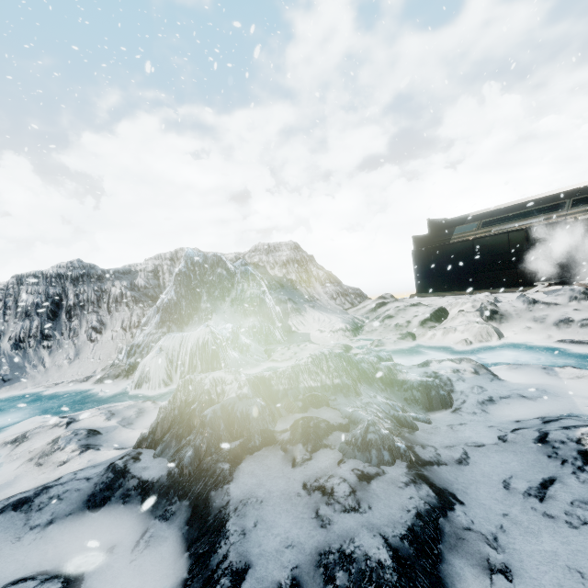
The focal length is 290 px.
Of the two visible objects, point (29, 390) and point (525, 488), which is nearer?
point (525, 488)

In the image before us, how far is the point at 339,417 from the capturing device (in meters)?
3.97

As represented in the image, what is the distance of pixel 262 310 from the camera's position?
13.6m

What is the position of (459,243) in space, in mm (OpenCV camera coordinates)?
(8924, -2694, 15820)

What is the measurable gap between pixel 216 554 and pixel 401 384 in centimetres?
388

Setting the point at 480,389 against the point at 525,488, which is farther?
the point at 480,389

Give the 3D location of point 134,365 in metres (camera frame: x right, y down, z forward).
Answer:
(-5.63, 2.51, 10.38)

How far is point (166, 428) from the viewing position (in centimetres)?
455

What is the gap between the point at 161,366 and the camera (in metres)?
8.73

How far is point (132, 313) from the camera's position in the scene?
1458cm

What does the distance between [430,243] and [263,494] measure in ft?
58.3

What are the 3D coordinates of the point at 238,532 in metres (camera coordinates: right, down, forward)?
(-0.48, 2.07, 2.55)

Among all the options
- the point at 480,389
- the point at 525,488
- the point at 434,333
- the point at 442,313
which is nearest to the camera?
the point at 525,488

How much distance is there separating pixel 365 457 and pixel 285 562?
4.14 feet

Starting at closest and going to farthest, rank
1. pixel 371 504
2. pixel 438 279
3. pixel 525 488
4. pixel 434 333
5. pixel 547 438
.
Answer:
1. pixel 371 504
2. pixel 525 488
3. pixel 547 438
4. pixel 434 333
5. pixel 438 279

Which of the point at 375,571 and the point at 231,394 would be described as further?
the point at 231,394

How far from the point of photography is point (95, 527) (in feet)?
10.7

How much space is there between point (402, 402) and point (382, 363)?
0.89 m

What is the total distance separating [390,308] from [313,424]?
1069cm

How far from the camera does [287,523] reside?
2.63 m

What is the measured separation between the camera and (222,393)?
4.46 meters

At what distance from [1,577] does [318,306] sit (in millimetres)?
14329

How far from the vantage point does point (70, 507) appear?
3.48m
